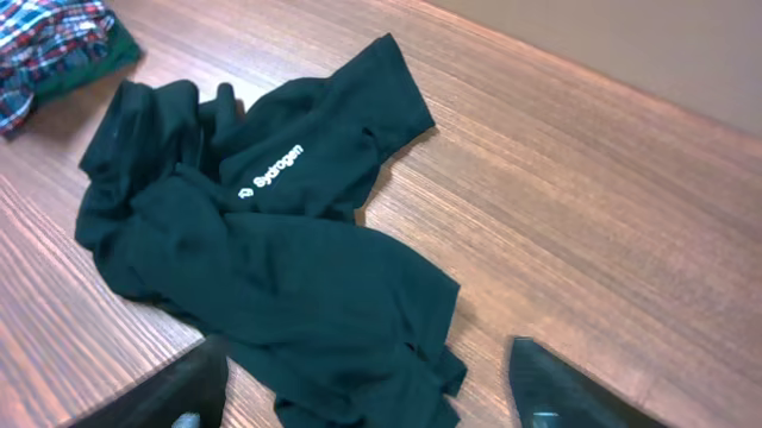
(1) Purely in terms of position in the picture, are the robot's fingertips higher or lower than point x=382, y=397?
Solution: The robot's fingertips are higher in the picture.
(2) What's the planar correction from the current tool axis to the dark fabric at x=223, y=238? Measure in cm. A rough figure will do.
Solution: It's 14 cm to the left and 9 cm down.
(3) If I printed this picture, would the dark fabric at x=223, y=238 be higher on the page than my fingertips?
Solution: Yes.
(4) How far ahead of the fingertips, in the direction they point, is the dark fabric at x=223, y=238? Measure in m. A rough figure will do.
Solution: Something like 0.23 m.
